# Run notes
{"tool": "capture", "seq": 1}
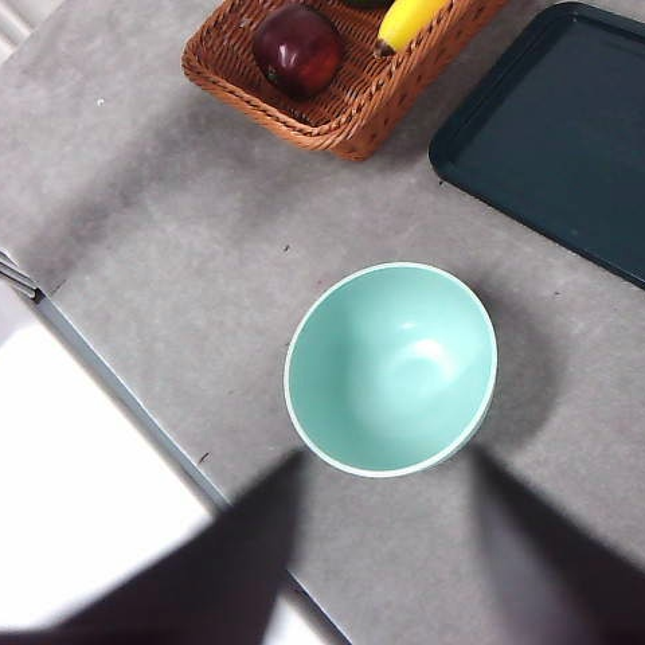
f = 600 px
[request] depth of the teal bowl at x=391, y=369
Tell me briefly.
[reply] From the viewpoint of this photo, the teal bowl at x=391, y=369 is 38.1 centimetres away.
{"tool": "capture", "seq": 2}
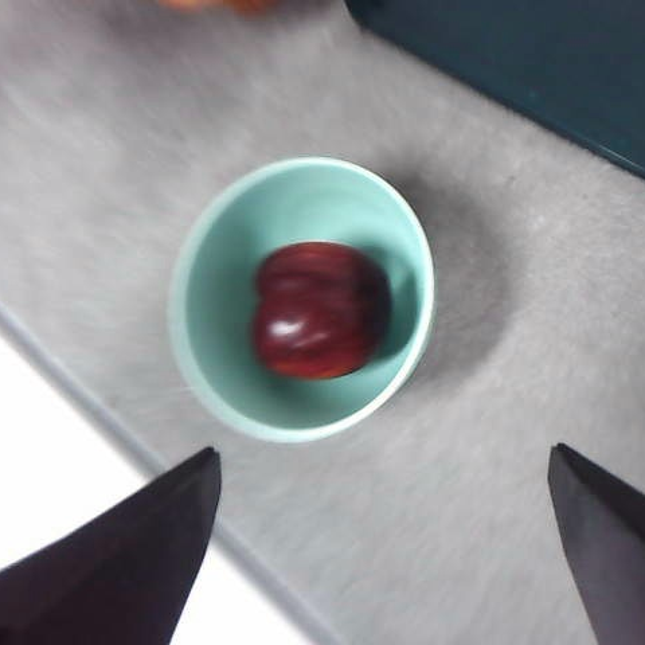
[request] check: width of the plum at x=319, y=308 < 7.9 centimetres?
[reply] yes
